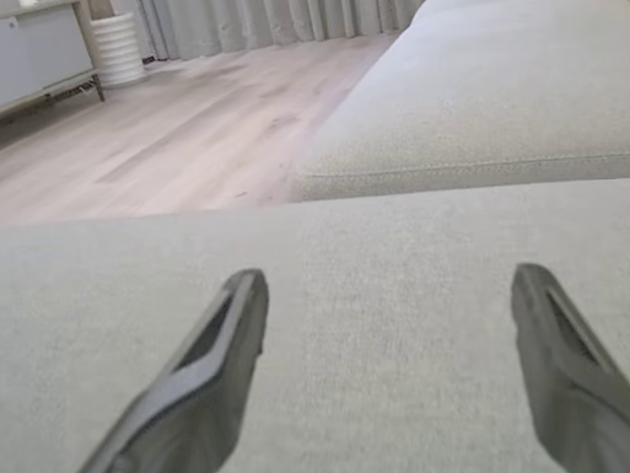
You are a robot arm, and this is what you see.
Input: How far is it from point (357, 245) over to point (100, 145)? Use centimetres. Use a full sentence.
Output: As the crow flies, point (357, 245) to point (100, 145) is 219.8 centimetres.
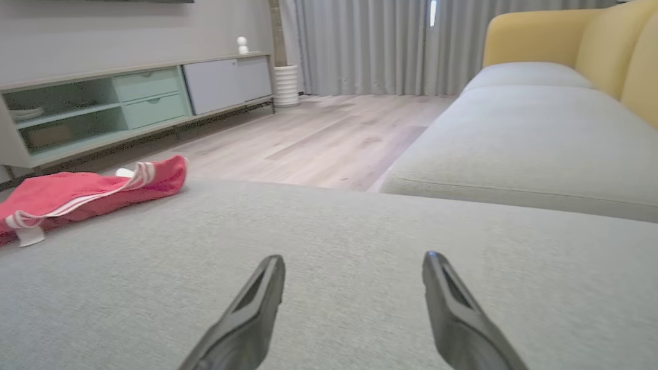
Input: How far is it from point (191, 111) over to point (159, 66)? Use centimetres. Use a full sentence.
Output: As the crow flies, point (191, 111) to point (159, 66) is 33.2 centimetres.
